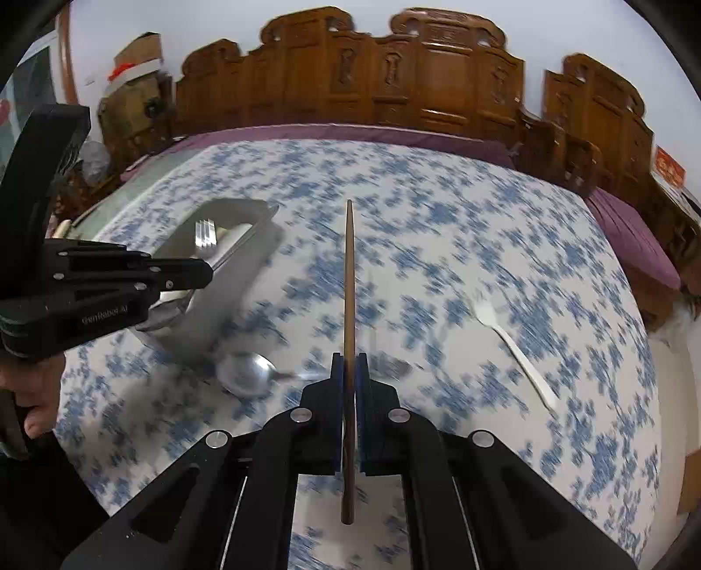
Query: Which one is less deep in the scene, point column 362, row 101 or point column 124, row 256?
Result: point column 124, row 256
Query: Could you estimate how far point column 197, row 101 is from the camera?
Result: 121.8 centimeters
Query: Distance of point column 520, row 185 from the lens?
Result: 44.9 centimeters
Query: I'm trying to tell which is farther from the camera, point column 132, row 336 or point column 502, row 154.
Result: point column 502, row 154
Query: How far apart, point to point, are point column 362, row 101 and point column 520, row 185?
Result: 92.7 centimeters
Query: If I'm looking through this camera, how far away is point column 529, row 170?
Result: 65.3 centimeters
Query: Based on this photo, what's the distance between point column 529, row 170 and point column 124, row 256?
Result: 96.8 centimeters
